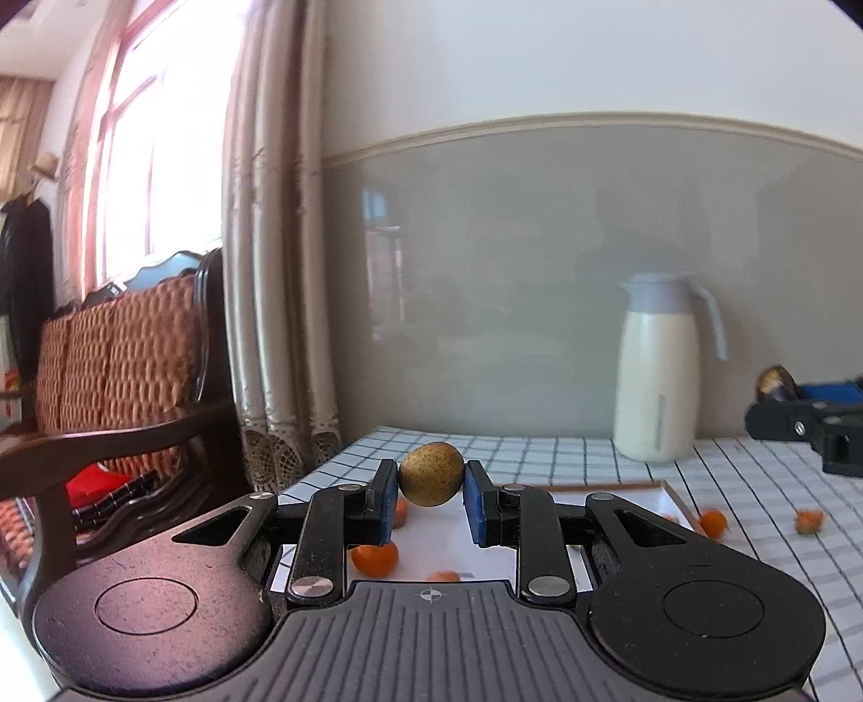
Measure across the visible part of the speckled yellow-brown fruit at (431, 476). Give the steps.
True size ≈ 2.4 cm
Endpoints: (431, 442), (431, 506)
Apparent size = 506 - 442 = 64 px
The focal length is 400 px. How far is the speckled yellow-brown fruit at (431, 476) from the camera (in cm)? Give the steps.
Depth = focal length × true size / apparent size = 400 × 2.4 / 64 = 15.0 cm
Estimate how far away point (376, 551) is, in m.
0.325
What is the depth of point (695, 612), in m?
0.046
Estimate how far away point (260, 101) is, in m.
0.614
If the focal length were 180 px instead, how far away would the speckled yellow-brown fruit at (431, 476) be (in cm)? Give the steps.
Depth = focal length × true size / apparent size = 180 × 2.4 / 64 = 6.8 cm
